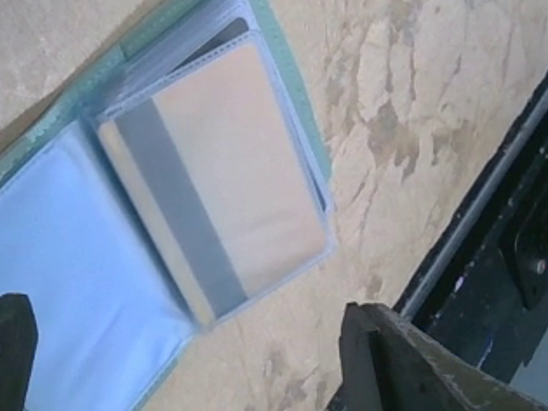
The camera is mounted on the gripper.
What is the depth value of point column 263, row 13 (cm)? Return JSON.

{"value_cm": 26.4}

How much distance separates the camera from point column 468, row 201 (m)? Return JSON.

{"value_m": 0.428}

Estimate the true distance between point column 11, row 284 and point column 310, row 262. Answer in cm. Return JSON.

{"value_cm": 10.9}

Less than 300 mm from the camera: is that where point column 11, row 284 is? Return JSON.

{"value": true}

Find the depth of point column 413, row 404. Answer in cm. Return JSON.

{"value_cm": 10.1}

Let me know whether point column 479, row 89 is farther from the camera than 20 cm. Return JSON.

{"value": true}

